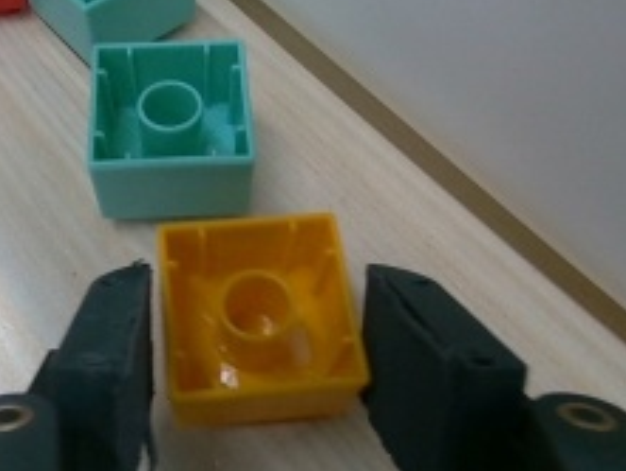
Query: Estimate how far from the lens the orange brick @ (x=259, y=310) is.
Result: Around 0.096m.
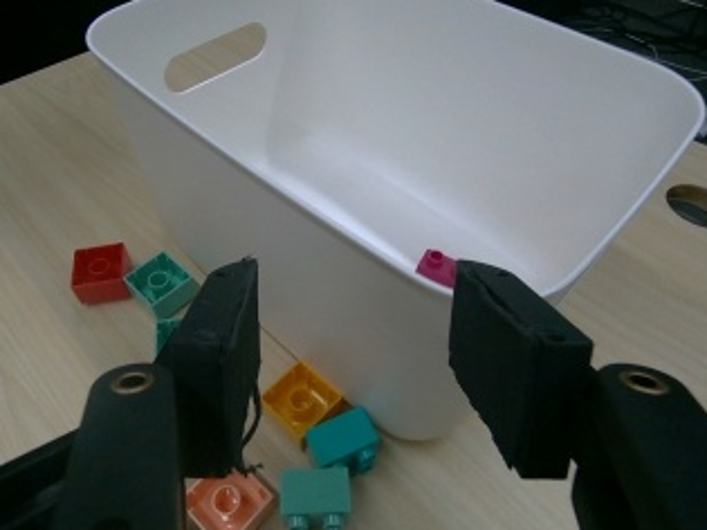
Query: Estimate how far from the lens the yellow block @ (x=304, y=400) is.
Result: Around 0.261m.
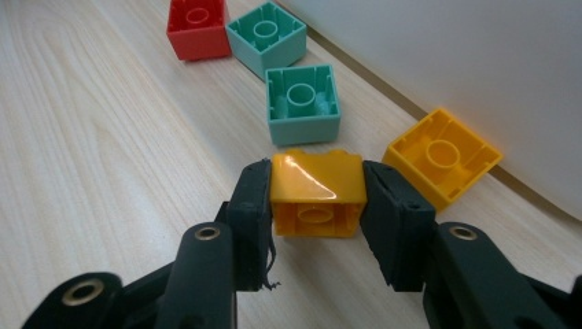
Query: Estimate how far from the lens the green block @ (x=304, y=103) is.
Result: Around 0.133m.
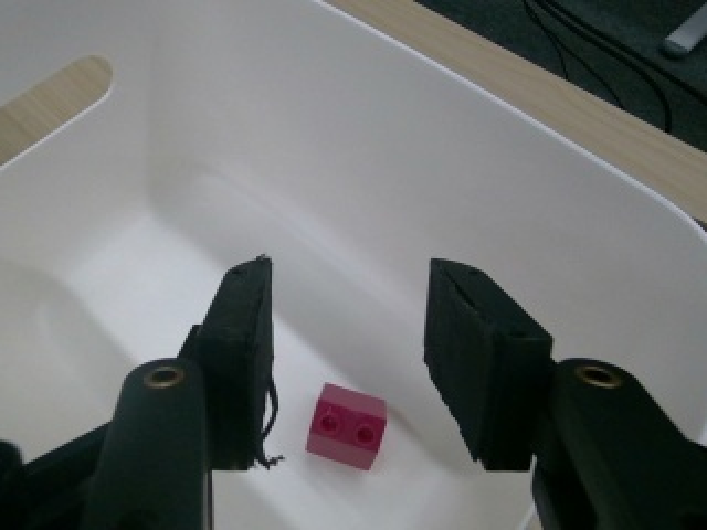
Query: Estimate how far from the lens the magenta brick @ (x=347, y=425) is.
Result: Around 0.221m.
